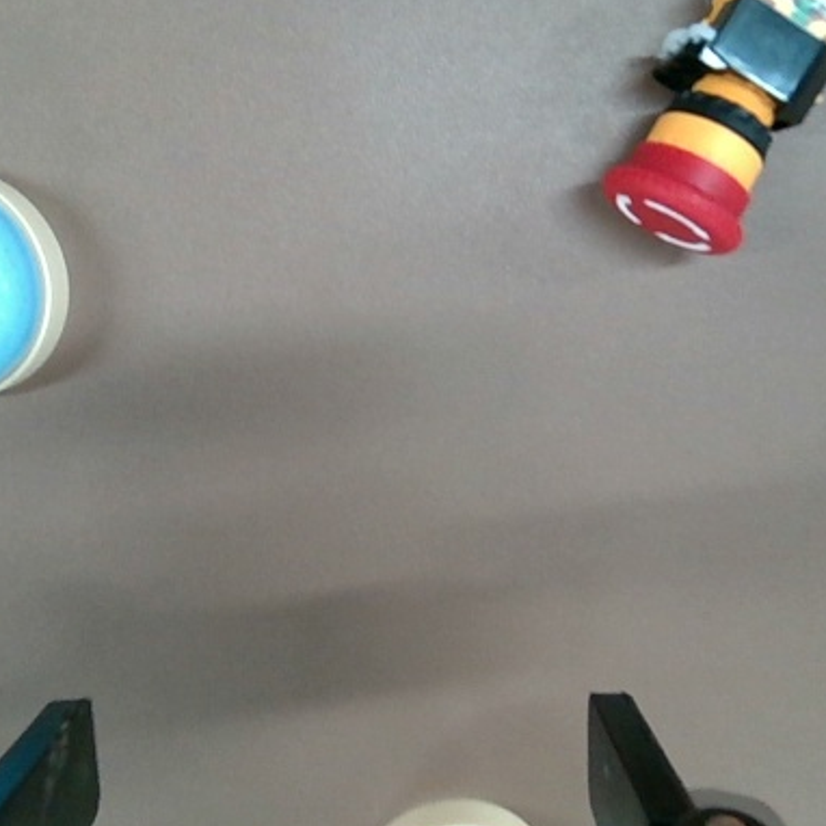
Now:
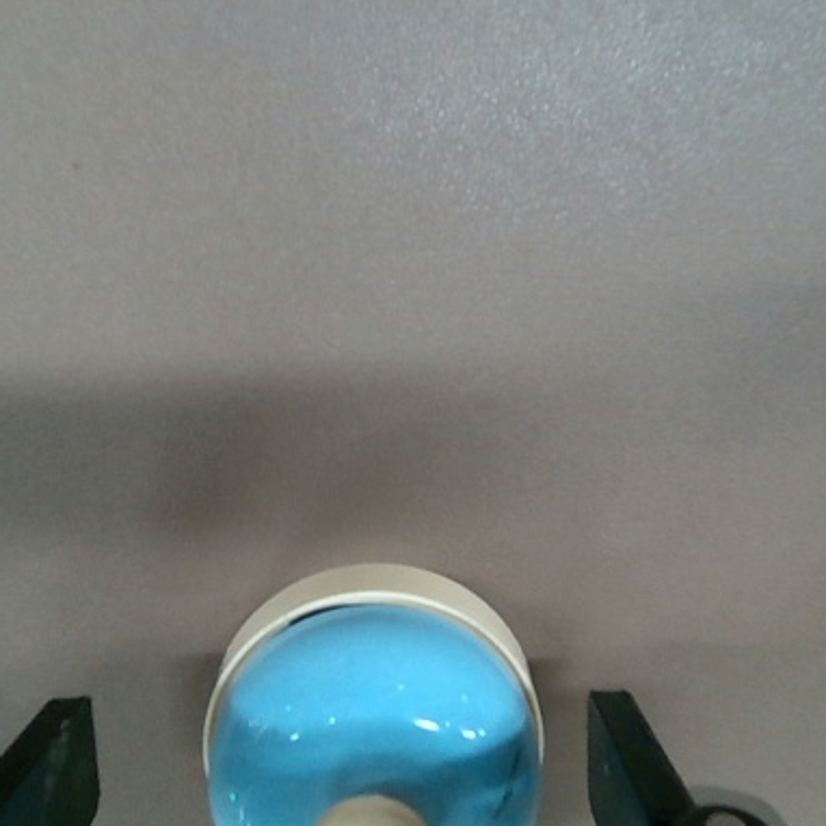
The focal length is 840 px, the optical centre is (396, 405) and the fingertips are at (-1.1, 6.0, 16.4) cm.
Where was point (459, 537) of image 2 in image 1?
[500, 782]
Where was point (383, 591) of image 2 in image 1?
[456, 825]
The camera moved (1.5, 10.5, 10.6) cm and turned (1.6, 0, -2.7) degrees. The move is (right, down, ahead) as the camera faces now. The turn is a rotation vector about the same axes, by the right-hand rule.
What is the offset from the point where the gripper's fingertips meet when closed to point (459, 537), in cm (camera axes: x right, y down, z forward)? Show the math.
Same point in image 1: (500, 782)
Lens distortion: small
Corrected for the turn = (500, 782) rotated by (-1.6, 0, 2.7) degrees = (483, 815)
Disparity in y = 815 − 537 = 278 px
Pixels from centre = 815 − 405 = 410 px
Depth = (focal length × move down − pixels from centre × move ahead) / disparity = (840 × 10.5 − 410 × 10.6) / 278 = (8820 − 4346) / 278 = 4474 / 278 = 16.1 cm
Right of the camera = (x − centre x) × depth / focal length = (459 − 396) × 16.1 / 840 = 1.2 cm
Down from the camera = (y − centre y) × depth / focal length = (537 − 405) × 16.1 / 840 = 2.5 cm
From the fingertips = (right, down, depth) − fingertips = (1.2, 2.5, 16.1) − (-1.1, 6.0, 16.4) = (2.3, -3.5, -0.3) cm
Is that point where the fingertips would close? no
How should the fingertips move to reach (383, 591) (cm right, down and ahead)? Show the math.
Same point in image 1: (456, 825)
Lens distortion: small
Corrected for the turn = (456, 825) rotated by (-1.6, 0, 2.7) degrees = (436, 857)
Disparity in y = 857 − 591 = 266 px
Pixels from centre = 857 − 405 = 452 px
Depth = (focal length × move down − pixels from centre × move ahead) / disparity = (840 × 10.5 − 452 × 10.6) / 266 = (8820 − 4791.2) / 266 = 4028.8 / 266 = 15.1 cm
Right of the camera = (x − centre x) × depth / focal length = (383 − 396) × 15.1 / 840 = -0.2 cm
Down from the camera = (y − centre y) × depth / focal length = (591 − 405) × 15.1 / 840 = 3.3 cm
From the fingertips = (right, down, depth) − fingertips = (-0.2, 3.3, 15.1) − (-1.1, 6.0, 16.4) = (0.9, -2.7, -1.3) cm
Is that point where the fingertips would close? no
